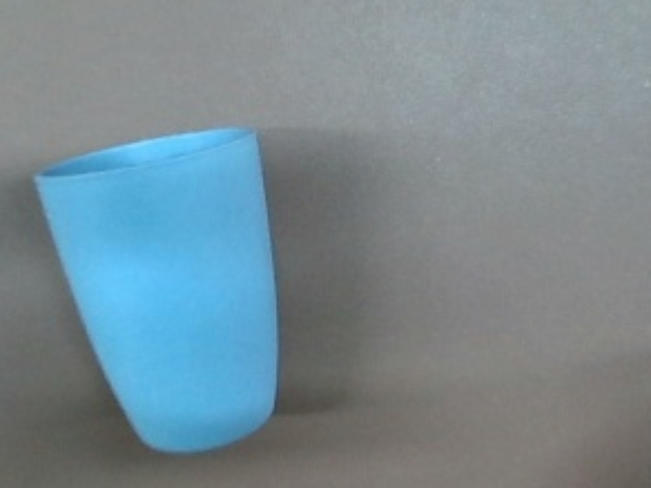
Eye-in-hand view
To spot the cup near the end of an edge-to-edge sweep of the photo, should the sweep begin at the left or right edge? Right.
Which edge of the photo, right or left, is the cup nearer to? Left.
